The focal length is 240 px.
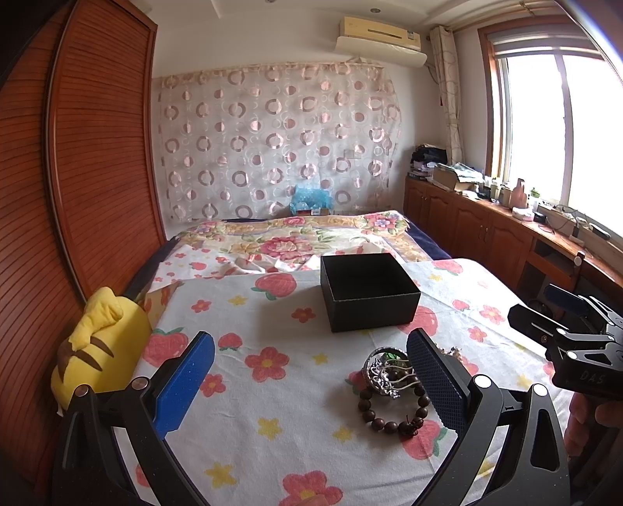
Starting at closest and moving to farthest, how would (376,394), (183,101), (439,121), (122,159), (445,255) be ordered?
(376,394), (122,159), (445,255), (183,101), (439,121)

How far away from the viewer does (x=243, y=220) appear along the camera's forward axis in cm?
152.8

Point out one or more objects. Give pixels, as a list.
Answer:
- black box [368,296]
- yellow plush toy [97,346]
- wooden wardrobe [78,175]
- bead bracelet [393,417]

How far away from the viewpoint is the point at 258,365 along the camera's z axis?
0.275 metres

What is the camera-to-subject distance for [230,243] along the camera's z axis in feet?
4.139

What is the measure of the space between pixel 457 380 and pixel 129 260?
1.177 meters

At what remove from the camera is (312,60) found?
1.567 m

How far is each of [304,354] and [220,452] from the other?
0.164 metres

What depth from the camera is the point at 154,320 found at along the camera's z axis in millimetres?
552

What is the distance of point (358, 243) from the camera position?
126.5 centimetres

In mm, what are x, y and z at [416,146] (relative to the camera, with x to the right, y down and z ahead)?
(1068, -1201, 2043)

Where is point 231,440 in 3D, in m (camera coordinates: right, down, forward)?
(-0.081, 0.177, 0.183)

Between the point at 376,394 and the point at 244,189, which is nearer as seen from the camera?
the point at 376,394

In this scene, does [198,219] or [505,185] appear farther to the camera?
[198,219]

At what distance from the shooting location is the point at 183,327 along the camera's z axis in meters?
0.329

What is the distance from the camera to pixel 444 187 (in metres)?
1.665

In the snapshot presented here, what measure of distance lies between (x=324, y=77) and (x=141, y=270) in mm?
2055

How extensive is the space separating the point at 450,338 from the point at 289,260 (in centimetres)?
86.6
